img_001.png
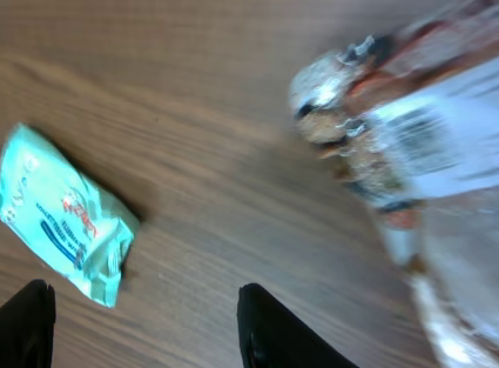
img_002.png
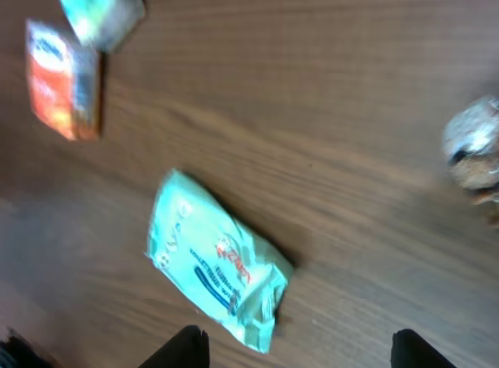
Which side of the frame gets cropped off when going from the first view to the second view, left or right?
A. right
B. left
A.
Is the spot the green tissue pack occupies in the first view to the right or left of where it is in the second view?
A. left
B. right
A.
